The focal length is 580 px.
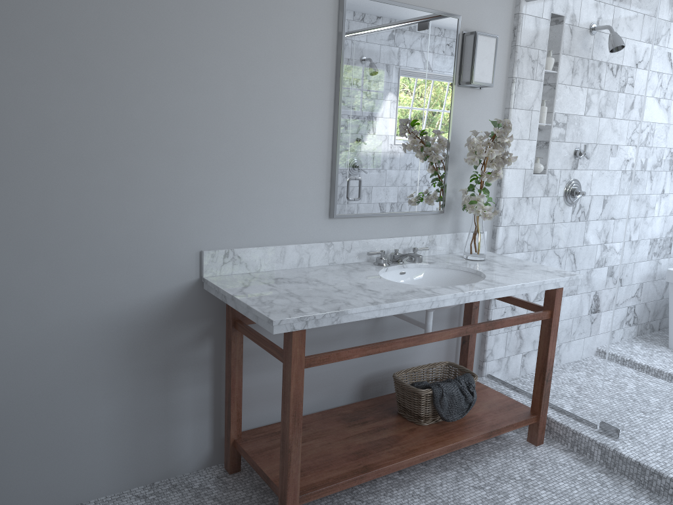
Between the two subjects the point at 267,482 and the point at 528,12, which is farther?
the point at 528,12

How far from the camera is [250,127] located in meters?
2.39

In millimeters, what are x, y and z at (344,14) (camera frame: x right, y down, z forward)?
(35, -1020, 2496)

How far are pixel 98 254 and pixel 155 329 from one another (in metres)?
0.38

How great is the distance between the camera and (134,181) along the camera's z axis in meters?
2.18

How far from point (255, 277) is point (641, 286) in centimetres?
455

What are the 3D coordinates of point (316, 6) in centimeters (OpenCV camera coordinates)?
(-8, -103, 245)

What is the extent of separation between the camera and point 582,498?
249cm

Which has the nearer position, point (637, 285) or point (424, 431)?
point (424, 431)

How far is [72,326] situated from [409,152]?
168 centimetres

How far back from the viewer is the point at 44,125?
77.9 inches

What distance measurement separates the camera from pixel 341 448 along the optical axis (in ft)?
8.14

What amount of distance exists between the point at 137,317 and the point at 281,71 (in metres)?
1.15

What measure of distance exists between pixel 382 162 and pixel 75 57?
137 centimetres

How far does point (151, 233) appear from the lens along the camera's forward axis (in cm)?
225

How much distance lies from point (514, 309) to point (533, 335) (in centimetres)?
30

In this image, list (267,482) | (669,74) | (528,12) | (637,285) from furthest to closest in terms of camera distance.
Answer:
1. (528,12)
2. (669,74)
3. (637,285)
4. (267,482)

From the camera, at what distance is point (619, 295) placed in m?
5.52

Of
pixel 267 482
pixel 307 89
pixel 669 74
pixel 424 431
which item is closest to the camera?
pixel 267 482

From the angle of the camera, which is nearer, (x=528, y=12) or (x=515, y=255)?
(x=515, y=255)

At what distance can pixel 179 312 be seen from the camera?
2373mm

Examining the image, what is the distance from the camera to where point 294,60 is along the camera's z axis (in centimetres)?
244

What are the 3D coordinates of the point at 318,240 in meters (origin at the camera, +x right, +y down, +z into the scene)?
(-0.08, -0.06, 2.68)
